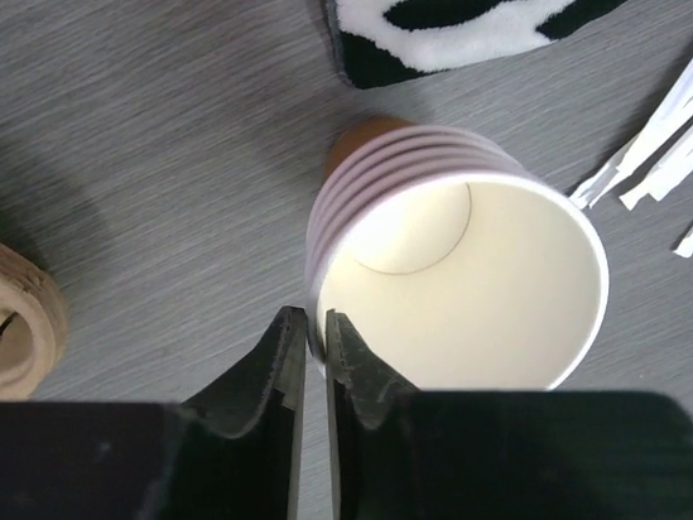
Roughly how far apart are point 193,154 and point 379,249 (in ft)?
0.380

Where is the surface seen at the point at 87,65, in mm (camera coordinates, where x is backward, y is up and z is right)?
(-232, 94, -125)

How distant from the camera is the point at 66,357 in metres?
0.290

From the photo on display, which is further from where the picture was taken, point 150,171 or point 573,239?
point 150,171

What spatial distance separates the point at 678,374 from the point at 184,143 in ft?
1.216

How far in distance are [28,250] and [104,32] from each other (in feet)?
0.405

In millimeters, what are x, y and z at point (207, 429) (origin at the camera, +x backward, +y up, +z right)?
(-35, -12, -10)

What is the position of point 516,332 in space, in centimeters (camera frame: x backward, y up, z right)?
(-18.0, -2.6, 6.1)

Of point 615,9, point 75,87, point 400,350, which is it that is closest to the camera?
point 400,350

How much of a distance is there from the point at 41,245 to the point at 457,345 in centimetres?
22.4

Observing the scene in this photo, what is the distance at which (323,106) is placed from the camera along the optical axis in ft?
0.840

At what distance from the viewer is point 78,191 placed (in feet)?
0.833

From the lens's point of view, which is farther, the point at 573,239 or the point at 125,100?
the point at 125,100

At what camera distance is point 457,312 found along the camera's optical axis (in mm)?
198

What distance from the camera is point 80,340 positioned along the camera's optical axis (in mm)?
286

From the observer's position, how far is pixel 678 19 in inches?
10.47

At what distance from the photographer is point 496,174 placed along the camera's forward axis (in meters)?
0.127

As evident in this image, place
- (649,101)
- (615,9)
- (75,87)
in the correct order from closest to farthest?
(75,87)
(615,9)
(649,101)

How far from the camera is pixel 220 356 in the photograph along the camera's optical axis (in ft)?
0.999

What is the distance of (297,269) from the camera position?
0.290 metres

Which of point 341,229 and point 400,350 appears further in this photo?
point 400,350

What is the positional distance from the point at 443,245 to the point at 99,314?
0.203m
